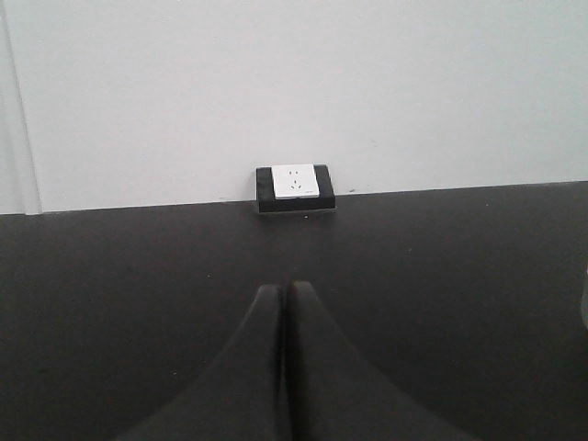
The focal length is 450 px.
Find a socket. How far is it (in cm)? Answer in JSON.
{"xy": [294, 187], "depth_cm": 86.6}
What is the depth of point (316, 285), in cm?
57.5
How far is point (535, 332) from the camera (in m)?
0.462
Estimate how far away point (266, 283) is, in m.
0.580
